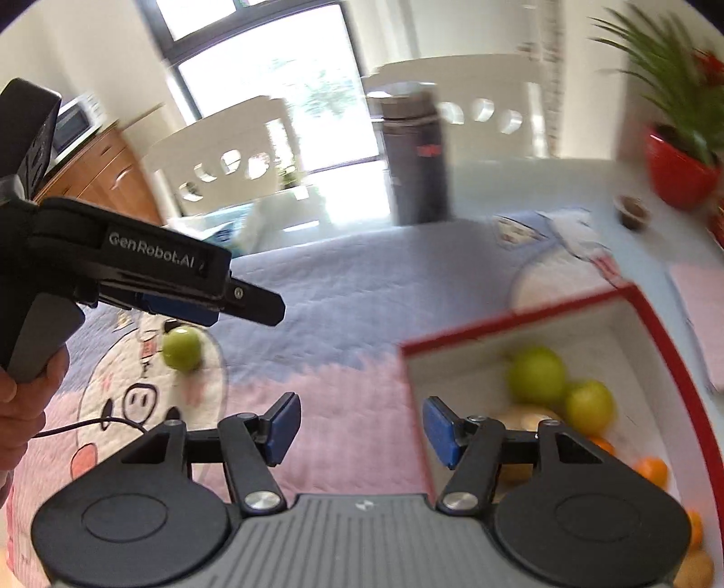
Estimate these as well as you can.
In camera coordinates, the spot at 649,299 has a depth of 289 millimetres.
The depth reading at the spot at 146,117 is 1345 millimetres.
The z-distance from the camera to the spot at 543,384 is 217 millimetres.
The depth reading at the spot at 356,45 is 1235 millimetres.
